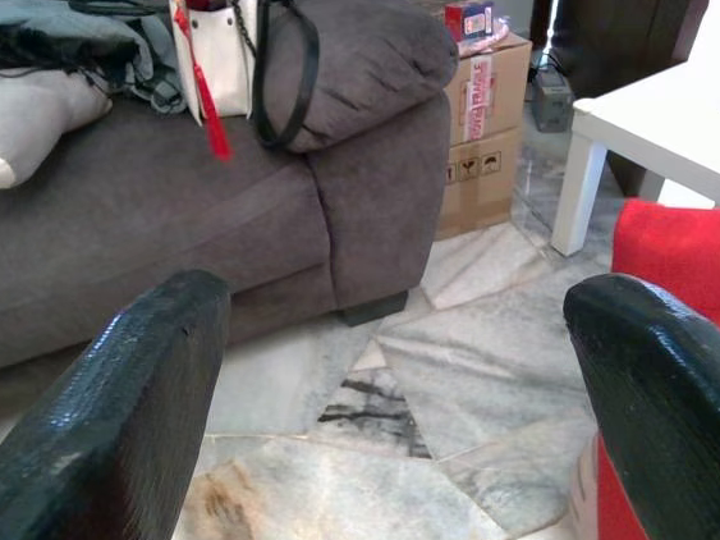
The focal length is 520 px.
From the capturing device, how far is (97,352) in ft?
0.220

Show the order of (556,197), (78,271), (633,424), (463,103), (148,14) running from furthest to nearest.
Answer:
(556,197)
(463,103)
(148,14)
(78,271)
(633,424)

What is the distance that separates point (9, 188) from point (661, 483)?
2.722ft

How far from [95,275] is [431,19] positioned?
582 millimetres

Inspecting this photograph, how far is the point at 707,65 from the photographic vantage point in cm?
97.1

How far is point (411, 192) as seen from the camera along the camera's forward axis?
83.0cm

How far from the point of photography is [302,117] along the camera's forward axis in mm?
676

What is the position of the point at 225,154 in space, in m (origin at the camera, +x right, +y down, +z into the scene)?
(-0.173, -0.149, 0.658)

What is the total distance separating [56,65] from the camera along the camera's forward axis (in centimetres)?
73.0

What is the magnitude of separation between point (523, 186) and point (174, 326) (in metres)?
1.320

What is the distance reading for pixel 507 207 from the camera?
1180mm

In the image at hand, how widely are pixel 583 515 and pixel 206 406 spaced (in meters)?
0.715

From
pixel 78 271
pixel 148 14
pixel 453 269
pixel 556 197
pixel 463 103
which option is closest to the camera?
pixel 78 271

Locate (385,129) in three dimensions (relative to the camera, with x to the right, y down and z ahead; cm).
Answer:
(3.6, -20.3, 74.1)

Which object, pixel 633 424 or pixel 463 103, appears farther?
pixel 463 103

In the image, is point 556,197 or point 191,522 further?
point 556,197

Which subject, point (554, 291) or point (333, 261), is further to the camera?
point (554, 291)

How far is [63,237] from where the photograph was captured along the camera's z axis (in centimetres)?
69.3

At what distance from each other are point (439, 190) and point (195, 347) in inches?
31.50

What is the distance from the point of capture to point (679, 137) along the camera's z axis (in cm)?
80.9

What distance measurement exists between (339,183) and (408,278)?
0.263m

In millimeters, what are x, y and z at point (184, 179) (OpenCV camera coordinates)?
(-248, -128, 723)

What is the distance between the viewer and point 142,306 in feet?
0.258
